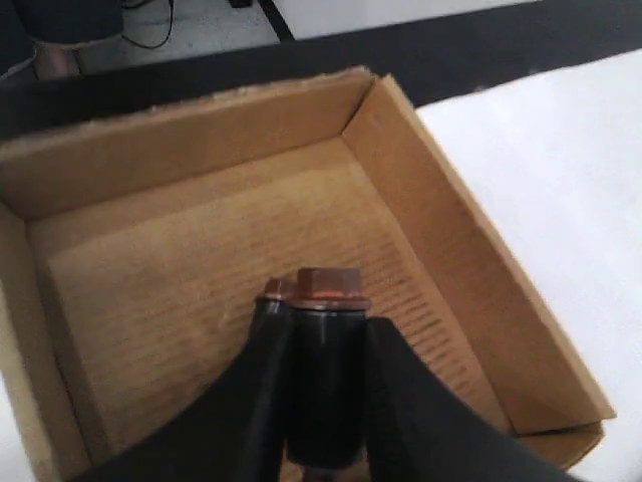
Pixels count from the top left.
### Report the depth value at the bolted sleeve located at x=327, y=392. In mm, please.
105 mm

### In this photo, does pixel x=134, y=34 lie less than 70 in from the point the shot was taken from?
yes

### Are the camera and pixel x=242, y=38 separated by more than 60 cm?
yes

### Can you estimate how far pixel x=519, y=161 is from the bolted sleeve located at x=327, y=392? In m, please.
0.200 m

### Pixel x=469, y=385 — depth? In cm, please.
19.5 cm

